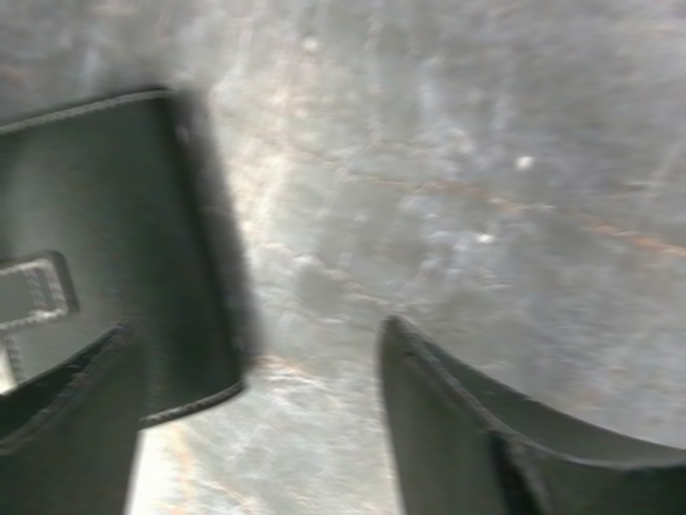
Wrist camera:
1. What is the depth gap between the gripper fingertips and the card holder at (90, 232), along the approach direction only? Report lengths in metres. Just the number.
0.039
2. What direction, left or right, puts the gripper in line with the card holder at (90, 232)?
left
